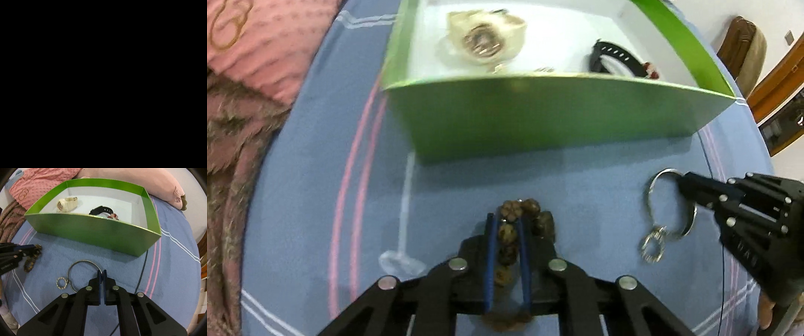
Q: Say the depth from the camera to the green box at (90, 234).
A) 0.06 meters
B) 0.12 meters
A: B
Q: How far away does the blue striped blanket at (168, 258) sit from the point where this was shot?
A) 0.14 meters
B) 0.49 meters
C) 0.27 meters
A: A
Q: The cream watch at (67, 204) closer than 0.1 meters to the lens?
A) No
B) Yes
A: A
